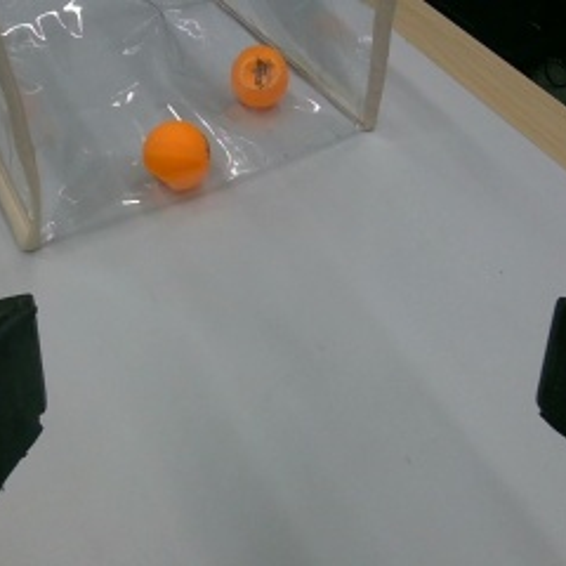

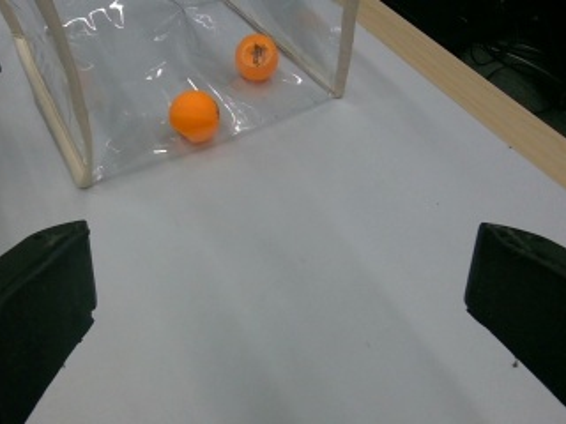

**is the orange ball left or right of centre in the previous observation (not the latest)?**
Left

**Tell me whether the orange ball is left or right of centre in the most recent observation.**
Left

